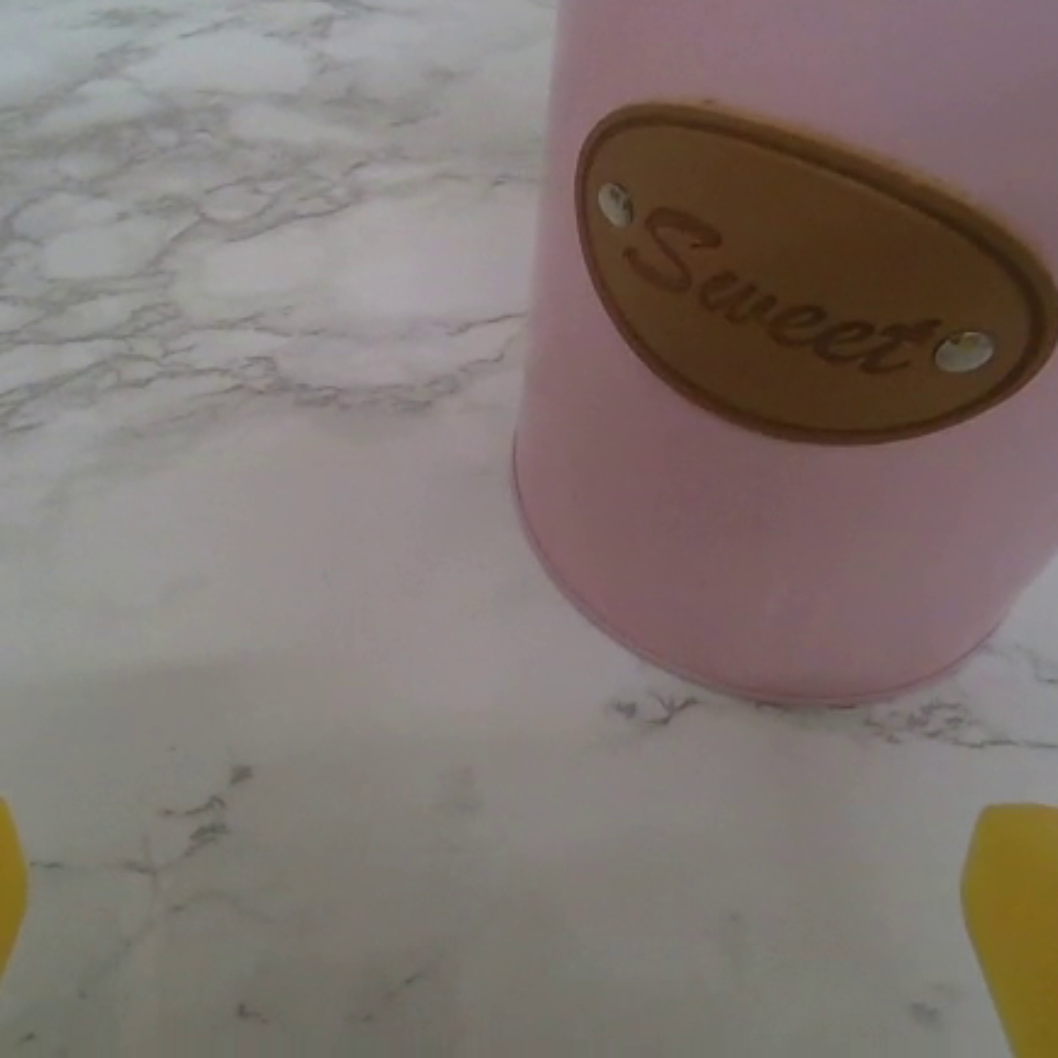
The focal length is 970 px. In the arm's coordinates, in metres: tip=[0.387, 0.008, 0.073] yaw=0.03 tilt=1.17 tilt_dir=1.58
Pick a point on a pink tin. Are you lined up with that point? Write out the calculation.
Pink tin: at (805, 558)
Going straight down, the gripper lands at: (481, 1010)
Gap right in the image ≈ 0.045 m
Gap up in the image ≈ 0.049 m
Image right, in the arm's axes = (cos(yaw), sin(yaw)) = (cos(0.03), sin(0.03)) = (1.000, 0.030)
Image up, in the arm's axes = (-sin(yaw), cos(yaw)) = (-0.030, 1.000)
Move = gap right × image right + gap up × image up = 0.045 × (1.000, 0.030) + 0.049 × (-0.030, 1.000) = (0.044, 0.050) m
Goal = tip + move = (0.387, 0.008) + (0.044, 0.050) = (0.431, 0.058) m
Length of the move = √(0.044² + 0.050²) = 0.067 m
Lined up (within 0.02 m)? 0.067 ≥ 0.02, so no
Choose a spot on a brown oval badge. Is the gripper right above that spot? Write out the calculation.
Brown oval badge: at (814, 272)
Going straight down, the gripper lands at: (481, 1010)
Gap right in the image ≈ 0.034 m
Gap up in the image ≈ 0.051 m
Image right, in the arm's axes = (cos(yaw), sin(yaw)) = (cos(0.03), sin(0.03)) = (1.000, 0.030)
Image up, in the arm's axes = (-sin(yaw), cos(yaw)) = (-0.030, 1.000)
Move = gap right × image right + gap up × image up = 0.034 × (1.000, 0.030) + 0.051 × (-0.030, 1.000) = (0.032, 0.052) m
Goal = tip + move = (0.387, 0.008) + (0.032, 0.052) = (0.419, 0.060) m
Length of the move = √(0.032² + 0.052²) = 0.061 m
Lined up (within 0.02 m)? 0.061 ≥ 0.02, so no
